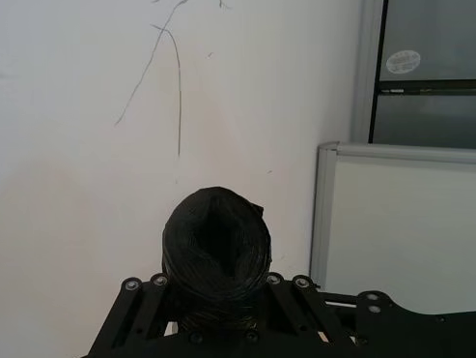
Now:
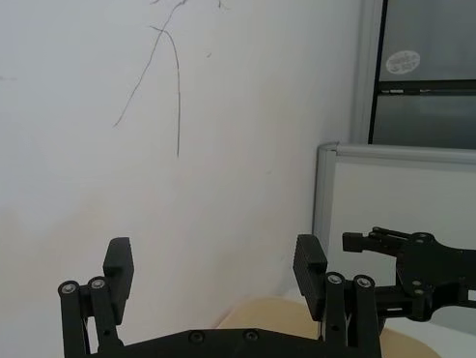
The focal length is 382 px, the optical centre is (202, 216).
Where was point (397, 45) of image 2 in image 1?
[397, 45]
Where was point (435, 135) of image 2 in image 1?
[436, 135]
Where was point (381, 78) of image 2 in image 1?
[382, 78]
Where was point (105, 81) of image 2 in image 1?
[106, 80]
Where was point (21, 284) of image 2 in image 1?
[22, 283]
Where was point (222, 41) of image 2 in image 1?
[223, 40]
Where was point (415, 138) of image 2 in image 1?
[415, 138]
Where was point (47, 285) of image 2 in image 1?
[48, 284]
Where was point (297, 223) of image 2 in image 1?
[298, 223]
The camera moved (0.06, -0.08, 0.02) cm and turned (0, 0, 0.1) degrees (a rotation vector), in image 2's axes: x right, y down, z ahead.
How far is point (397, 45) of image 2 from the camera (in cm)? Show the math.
Match in image 1: (397, 45)
Lens distortion: small
Without the rotation = (397, 45) rotated by (0, 0, -0.1) degrees = (397, 45)
Parallax in x = 397 − 397 = 0 px, too small to triangulate
Depth ≈ 103.2 cm
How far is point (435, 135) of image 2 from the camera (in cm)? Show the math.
Match in image 1: (436, 135)
Lens distortion: small
Without the rotation = (436, 135) rotated by (0, 0, -0.1) degrees = (436, 135)
Parallax in x = 436 − 435 = 1 px, too small to triangulate
Depth ≈ 105.5 cm
